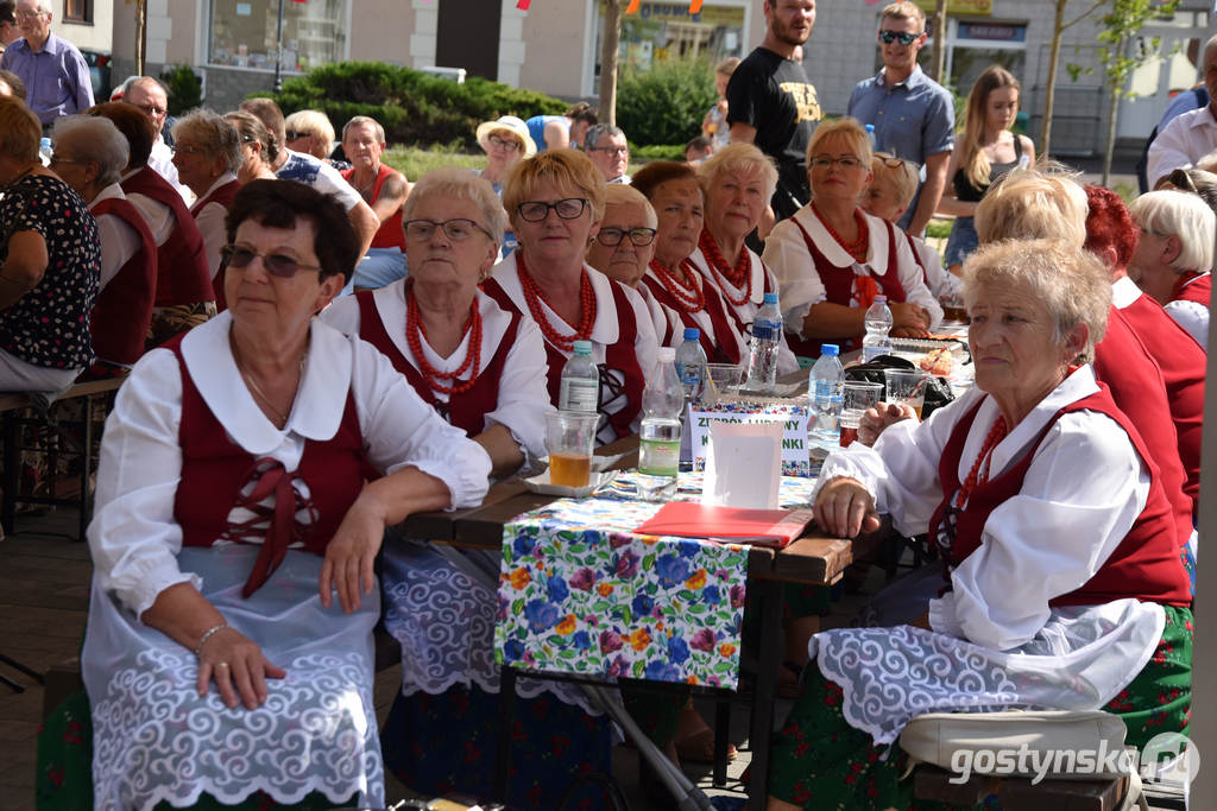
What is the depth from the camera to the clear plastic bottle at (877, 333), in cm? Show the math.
Opposite edges: (879, 294), (876, 357)
True span parallel to the image plane ≈ 24.8 cm
Span in pixels = √((879 − 876)² + (357 − 294)²) = 63 px
Focal length ≈ 1410 px
Distance = focal length × true span ÷ span in pixels = 1410 × 24.8 ÷ 63 = 555.0 cm
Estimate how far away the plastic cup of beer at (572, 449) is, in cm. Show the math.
Opposite edges: (574, 411), (565, 487)
True span parallel to the image plane ≈ 16.4 cm
Span in pixels = √((574 − 565)² + (487 − 411)²) = 77 px
Distance = focal length × true span ÷ span in pixels = 1410 × 16.4 ÷ 77 = 300.3 cm
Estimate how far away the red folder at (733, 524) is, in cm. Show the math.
Opposite edges: (646, 520), (806, 530)
True span parallel to the image plane ≈ 31.7 cm
Span in pixels = √((806 − 646)² + (530 − 520)²) = 160 px
Distance = focal length × true span ÷ span in pixels = 1410 × 31.7 ÷ 160 = 279.4 cm
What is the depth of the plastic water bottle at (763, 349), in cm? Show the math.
Opposite edges: (771, 293), (760, 392)
True span parallel to the image plane ≈ 33.0 cm
Span in pixels = √((771 − 760)² + (392 − 293)²) = 100 px
Distance = focal length × true span ÷ span in pixels = 1410 × 33.0 ÷ 100 = 465.3 cm
